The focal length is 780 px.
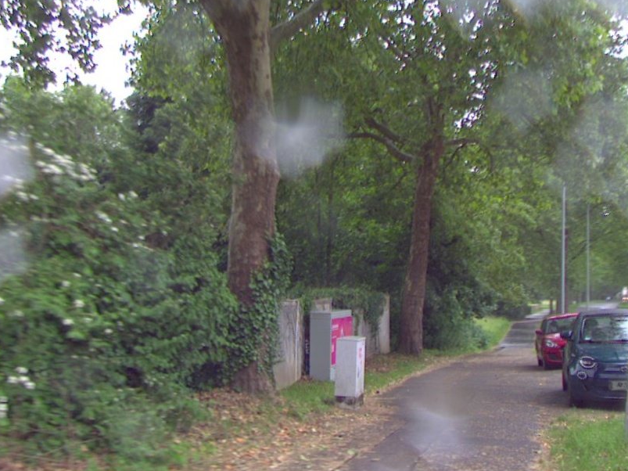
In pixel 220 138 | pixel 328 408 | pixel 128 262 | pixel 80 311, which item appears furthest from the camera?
pixel 328 408

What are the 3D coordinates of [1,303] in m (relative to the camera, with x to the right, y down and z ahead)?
(-2.26, 0.46, 5.44)

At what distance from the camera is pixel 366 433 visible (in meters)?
8.88

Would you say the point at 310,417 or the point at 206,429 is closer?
the point at 206,429

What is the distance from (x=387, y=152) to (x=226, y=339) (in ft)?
77.1

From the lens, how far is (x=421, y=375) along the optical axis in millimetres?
18320

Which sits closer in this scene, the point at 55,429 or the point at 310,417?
the point at 55,429

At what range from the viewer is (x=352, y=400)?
1130cm

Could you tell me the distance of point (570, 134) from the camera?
66.9 ft

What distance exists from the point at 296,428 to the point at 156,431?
210 centimetres

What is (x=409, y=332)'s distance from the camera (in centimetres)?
2503

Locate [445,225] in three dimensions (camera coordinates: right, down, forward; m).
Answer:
(5.22, -0.32, 31.88)

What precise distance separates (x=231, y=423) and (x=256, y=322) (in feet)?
7.10

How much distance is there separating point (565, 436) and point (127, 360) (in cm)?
493

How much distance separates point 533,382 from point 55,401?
11871mm

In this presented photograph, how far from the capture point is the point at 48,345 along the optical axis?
5.91m

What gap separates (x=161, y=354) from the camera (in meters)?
8.28

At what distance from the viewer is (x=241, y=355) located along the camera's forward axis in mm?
10624

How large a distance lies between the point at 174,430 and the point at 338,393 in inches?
152

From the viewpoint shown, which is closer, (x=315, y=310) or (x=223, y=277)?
(x=223, y=277)

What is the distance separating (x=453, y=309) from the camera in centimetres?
4189

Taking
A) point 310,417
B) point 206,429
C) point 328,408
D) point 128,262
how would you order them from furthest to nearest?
point 328,408, point 310,417, point 206,429, point 128,262

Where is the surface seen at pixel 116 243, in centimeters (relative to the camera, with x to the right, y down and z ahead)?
(-201, 8, 777)
